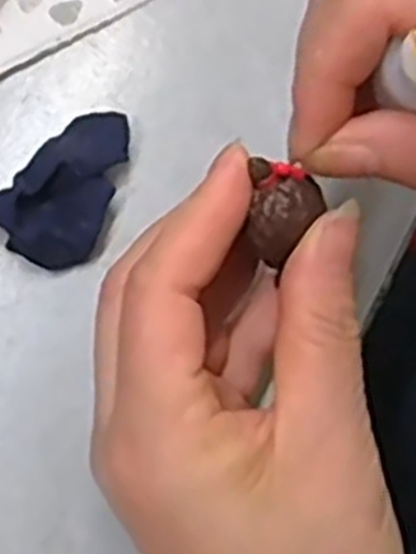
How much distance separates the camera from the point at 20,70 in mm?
304

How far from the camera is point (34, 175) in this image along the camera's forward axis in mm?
281

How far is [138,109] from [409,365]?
20.2 cm

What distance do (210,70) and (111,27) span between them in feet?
0.124

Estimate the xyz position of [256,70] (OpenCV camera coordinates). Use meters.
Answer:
(0.017, -0.071, 0.317)

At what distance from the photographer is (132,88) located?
0.309 meters

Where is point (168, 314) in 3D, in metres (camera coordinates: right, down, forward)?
(-0.010, 0.009, 0.224)

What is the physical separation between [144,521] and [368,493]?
5.3 centimetres

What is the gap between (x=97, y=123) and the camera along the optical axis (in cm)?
29.3

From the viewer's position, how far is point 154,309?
224 mm

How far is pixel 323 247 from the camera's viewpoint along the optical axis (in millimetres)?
240

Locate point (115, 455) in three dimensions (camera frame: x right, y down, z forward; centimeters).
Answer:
(-2.2, 4.1, 22.6)

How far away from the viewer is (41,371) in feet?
0.939

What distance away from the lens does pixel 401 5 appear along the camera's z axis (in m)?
0.213

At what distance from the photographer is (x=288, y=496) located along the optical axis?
225 mm

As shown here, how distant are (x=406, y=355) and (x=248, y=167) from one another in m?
0.232

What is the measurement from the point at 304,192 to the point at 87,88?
0.100 metres
